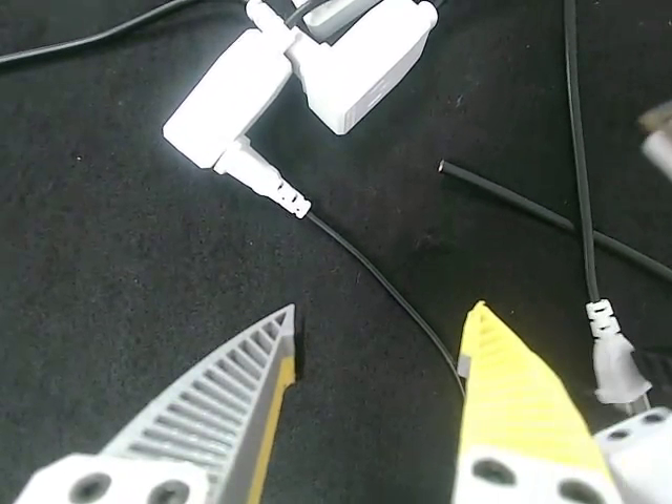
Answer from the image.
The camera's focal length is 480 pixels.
<question>Estimate how far from the lens point (413,399) is. Say it as you would aloud.</question>
<answer>Nineteen centimetres.</answer>
<question>How far are the white socket block at (357,62) and point (79,435) from each other? Say it as you would aloud.</question>
<answer>Eighteen centimetres.</answer>
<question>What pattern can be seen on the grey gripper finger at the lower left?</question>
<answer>A row of parallel ridges or slats</answer>
<question>Give the depth of the white socket block at (357,62) relative to the camera. Say it as you would aloud.</question>
<answer>Seventeen centimetres.</answer>
<question>Depth of the angled plug at (226,100) from the viewer? Say it as you would aloud.</question>
<answer>Sixteen centimetres.</answer>
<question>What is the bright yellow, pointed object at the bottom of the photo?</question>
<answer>It is one of the gripper's fingers.</answer>
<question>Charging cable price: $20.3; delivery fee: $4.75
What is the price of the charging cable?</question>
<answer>$20.3</answer>
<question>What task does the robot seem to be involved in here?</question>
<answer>It seems to be handling or sorting cables and plugs on a dark surface.</answer>
